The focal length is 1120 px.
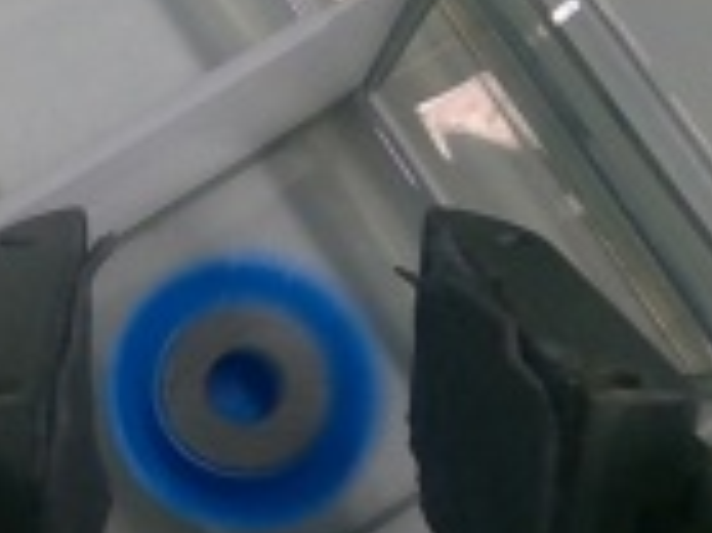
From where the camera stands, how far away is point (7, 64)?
0.137m

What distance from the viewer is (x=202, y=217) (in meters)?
0.138

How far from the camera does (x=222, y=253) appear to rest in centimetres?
13.8

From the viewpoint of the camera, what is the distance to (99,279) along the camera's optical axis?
5.33 inches

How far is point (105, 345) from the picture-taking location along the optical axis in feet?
0.430

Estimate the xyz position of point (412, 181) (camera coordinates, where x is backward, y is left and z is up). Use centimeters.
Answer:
(-14.4, -0.6, 1.1)

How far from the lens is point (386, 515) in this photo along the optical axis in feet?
0.458

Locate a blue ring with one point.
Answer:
[248,392]

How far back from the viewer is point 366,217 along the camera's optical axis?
14.3cm

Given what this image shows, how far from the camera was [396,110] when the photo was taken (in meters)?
0.144
